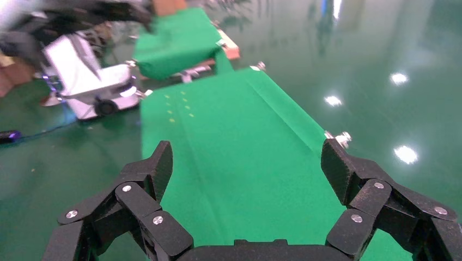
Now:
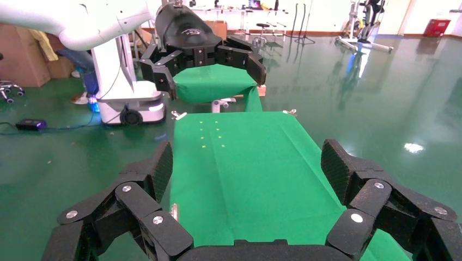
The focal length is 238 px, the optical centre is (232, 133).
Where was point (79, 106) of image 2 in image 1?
[51, 107]
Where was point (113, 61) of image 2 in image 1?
[69, 53]
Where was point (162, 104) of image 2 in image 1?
[134, 87]
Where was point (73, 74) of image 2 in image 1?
[35, 75]
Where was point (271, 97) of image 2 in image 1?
[249, 57]
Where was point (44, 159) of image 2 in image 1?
[26, 168]
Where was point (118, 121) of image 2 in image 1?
[94, 114]
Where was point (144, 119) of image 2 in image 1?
[120, 107]
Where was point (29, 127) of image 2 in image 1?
[2, 140]
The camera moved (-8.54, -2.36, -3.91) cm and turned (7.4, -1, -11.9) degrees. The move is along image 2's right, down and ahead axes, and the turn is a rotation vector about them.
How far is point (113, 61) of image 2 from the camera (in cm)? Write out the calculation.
Match in image 1: (69, 53)
Lens distortion: small
Corrected for the turn = (69, 53) rotated by (-7.4, 1, 11.9) degrees = (97, 57)
Parallax in x = 97 - 113 = -16 px
Pixels from centre = 97 - 232 = -135 px
Depth = (focal length * move right - pixels from centre * move ahead) / parallax = (238 * (-8.54) - (-135) * (-3.91)) / (-16) = (-2032.52 - 527.85) / (-16) = -2560.37 / (-16) = 160.0 cm
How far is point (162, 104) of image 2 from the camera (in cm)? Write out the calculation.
Match in image 1: (134, 87)
Lens distortion: small
Corrected for the turn = (134, 87) rotated by (-7.4, 1, 11.9) degrees = (149, 100)
Parallax in x = 149 - 162 = -13 px
Pixels from centre = 149 - 232 = -83 px
Depth = (focal length * move right - pixels from centre * move ahead) / parallax = (238 * (-8.54) - (-83) * (-3.91)) / (-13) = (-2032.52 - 324.53) / (-13) = -2357.05 / (-13) = 181.3 cm
